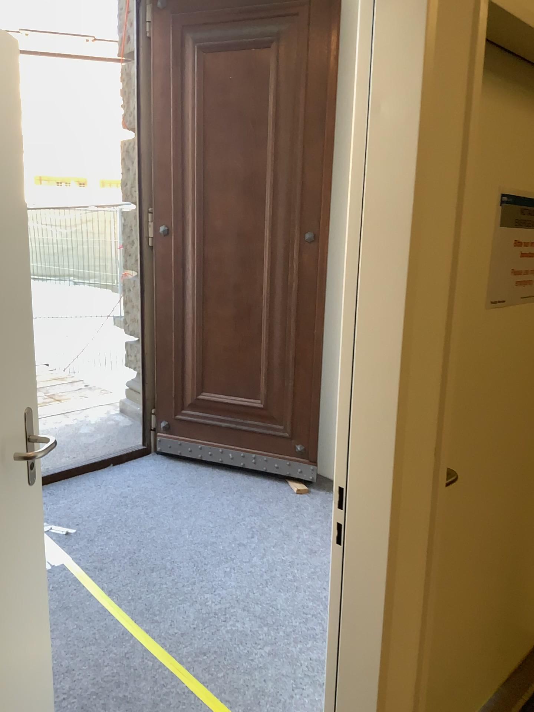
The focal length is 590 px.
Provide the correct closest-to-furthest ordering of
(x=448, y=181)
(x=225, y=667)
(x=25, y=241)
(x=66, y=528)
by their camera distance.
(x=448, y=181)
(x=25, y=241)
(x=225, y=667)
(x=66, y=528)

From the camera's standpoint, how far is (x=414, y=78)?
98 cm

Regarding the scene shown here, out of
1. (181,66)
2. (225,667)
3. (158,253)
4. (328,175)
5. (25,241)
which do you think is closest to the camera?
(25,241)

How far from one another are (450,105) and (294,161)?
90.9 inches

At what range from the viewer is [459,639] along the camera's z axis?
1.80m

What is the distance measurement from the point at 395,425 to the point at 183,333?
2.78 meters

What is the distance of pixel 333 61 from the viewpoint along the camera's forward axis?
3.14m

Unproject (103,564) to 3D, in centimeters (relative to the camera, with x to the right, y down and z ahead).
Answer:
(-75, 100, 274)

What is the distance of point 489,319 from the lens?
1.55 metres

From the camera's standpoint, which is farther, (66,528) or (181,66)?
(181,66)

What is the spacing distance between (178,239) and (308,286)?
904 mm

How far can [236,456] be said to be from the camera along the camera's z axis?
3789 mm

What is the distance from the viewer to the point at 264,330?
11.6 ft

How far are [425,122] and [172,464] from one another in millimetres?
3264

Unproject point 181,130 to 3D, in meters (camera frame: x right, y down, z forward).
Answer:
(-0.51, -1.29, 3.52)

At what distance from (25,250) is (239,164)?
7.11 feet

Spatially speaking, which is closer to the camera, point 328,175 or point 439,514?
point 439,514

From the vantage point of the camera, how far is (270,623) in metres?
2.38

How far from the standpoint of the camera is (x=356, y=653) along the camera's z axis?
4.00 feet

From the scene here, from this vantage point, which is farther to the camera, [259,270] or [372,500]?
[259,270]

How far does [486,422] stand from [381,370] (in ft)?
2.31

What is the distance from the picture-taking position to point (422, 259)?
1.11 m

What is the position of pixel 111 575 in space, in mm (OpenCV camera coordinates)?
(-695, 1023, 2660)
